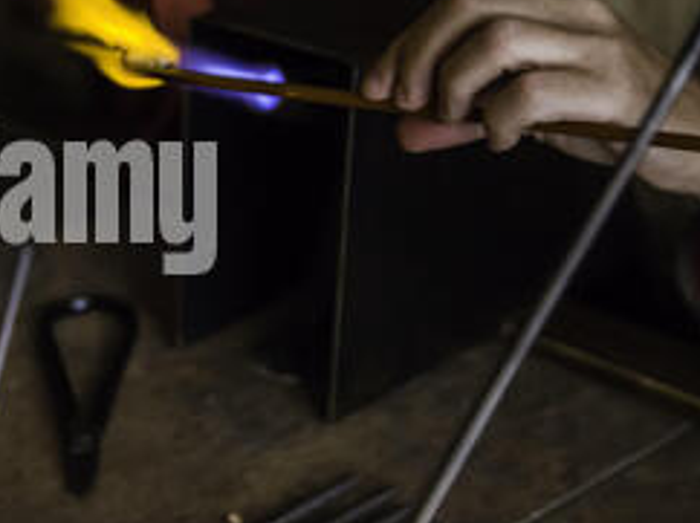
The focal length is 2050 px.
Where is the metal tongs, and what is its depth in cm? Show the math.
Position in the image: (102, 391)
Edge pixels: (79, 492), (91, 296)
Size in the image = sqrt((91 - 79)^2 + (492 - 296)^2) = 196 px
Physical size ≈ 8.3 cm
Distance from the camera = focal length * physical size / size in the image = 2050 * 8.3 / 196 = 86.8 cm
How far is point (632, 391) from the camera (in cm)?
90.4
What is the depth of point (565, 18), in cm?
85.1
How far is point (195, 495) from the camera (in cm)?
85.1
